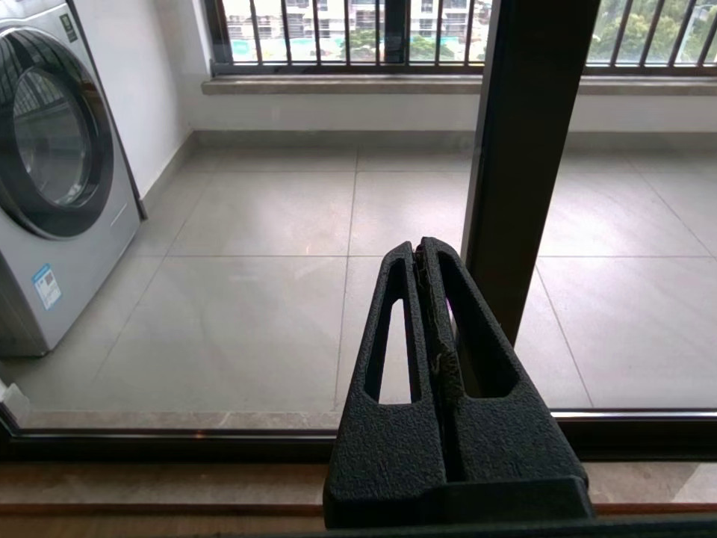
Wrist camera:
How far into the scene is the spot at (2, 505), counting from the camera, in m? 0.935
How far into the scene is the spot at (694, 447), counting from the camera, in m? 0.999
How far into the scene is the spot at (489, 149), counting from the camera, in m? 0.550
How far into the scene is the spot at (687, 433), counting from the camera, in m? 0.984
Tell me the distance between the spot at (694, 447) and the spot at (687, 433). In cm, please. 4.9
